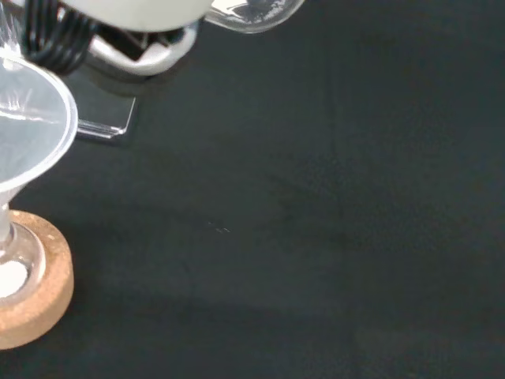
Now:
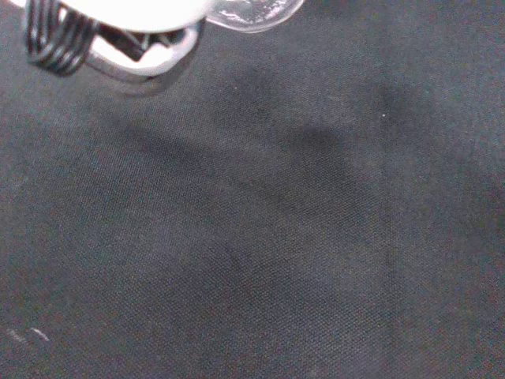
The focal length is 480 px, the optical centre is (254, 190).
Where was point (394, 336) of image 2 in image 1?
[349, 232]
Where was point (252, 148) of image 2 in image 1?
[290, 167]
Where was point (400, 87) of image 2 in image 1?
[344, 146]
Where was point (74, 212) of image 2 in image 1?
[228, 188]
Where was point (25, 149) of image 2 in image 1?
[203, 164]
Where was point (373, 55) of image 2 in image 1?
[333, 133]
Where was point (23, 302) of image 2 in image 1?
[218, 217]
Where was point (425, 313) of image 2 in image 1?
[359, 225]
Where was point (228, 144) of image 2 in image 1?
[281, 165]
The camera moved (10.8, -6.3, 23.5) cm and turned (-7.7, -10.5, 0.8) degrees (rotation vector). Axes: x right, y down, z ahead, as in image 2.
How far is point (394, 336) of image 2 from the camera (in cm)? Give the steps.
Same point in image 1: (349, 232)
Lens distortion: small
Corrected for the turn = (349, 232) rotated by (7.7, 10.5, -0.8) degrees = (445, 166)
Shift in y = 166 - 336 = -170 px
Pixels from centre = 166 - 190 = -24 px
Depth = (focal length * move down - pixels from centre * move ahead) / shift = (480 * (-6.3) - (-24) * 23.5) / (-170) = (-3024 - (-564)) / (-170) = -2460 / (-170) = 14.5 cm
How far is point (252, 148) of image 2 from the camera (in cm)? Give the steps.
Same point in image 1: (290, 167)
Lens distortion: small
Corrected for the turn = (290, 167) rotated by (7.7, 10.5, -0.8) degrees = (381, 98)
Shift in x = 381 - 252 = 129 px
Pixels from centre = 381 - 254 = 127 px
Depth = (focal length * move right - pixels from centre * move ahead) / shift = (480 * 10.8 - 127 * 23.5) / 129 = (5184 - 2984.5) / 129 = 2199.5 / 129 = 17.1 cm
